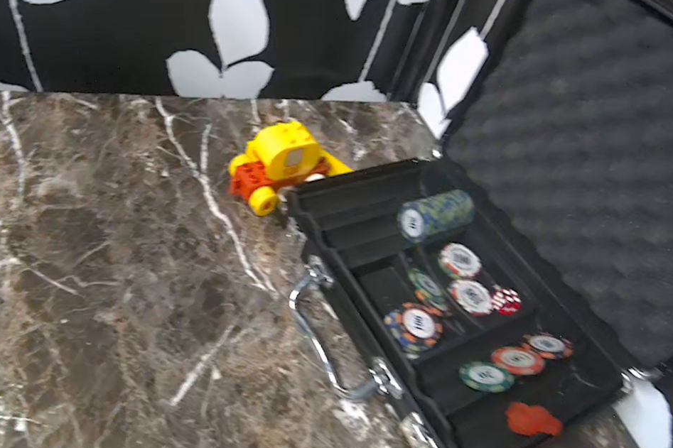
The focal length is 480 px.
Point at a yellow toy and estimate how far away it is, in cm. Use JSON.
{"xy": [283, 158], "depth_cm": 46.0}
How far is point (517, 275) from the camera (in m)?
0.469
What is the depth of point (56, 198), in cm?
44.8
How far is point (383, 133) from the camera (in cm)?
61.6
